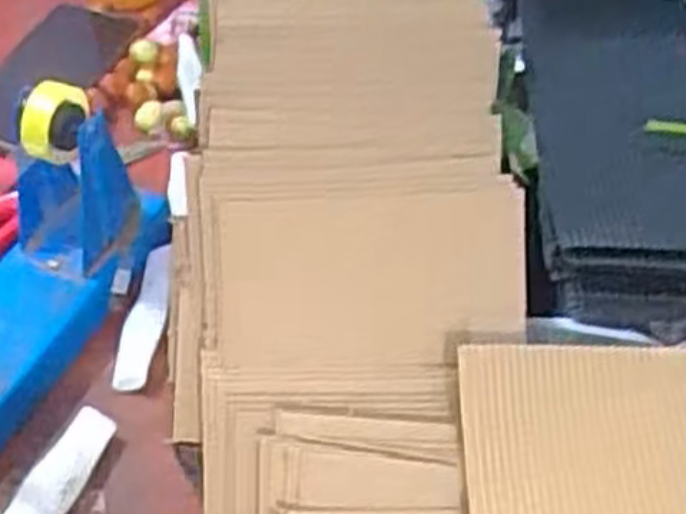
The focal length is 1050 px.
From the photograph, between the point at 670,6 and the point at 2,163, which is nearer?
the point at 670,6

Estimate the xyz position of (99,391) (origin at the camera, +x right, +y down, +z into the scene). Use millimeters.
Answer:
(-128, 71, 541)

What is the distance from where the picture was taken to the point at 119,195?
0.564m

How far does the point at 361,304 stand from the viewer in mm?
492

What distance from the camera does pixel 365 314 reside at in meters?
0.491

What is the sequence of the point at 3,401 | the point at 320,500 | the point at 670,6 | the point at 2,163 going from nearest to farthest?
1. the point at 320,500
2. the point at 3,401
3. the point at 670,6
4. the point at 2,163

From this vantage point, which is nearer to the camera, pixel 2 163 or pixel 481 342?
pixel 481 342

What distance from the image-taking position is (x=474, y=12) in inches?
21.43

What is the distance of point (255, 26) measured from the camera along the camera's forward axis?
1.800 feet

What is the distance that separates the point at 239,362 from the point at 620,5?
11.42 inches

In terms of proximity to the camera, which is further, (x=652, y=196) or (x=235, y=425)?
(x=652, y=196)

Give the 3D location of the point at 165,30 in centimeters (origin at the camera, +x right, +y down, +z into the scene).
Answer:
(-12.3, -15.7, 72.4)

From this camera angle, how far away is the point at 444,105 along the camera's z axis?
1.697 feet

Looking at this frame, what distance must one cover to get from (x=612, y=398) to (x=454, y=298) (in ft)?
0.258

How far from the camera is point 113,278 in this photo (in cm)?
56.3

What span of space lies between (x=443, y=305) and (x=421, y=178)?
0.061 metres

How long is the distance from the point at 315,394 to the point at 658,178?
19.3cm

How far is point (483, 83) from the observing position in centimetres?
52.9

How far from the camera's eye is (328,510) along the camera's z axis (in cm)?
45.3

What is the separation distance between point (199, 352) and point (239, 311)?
31 mm

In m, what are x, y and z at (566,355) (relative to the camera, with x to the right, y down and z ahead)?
(0.095, 0.043, 0.476)

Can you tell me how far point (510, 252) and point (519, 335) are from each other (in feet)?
0.128

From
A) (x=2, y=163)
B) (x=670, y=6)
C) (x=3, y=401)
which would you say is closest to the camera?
(x=3, y=401)
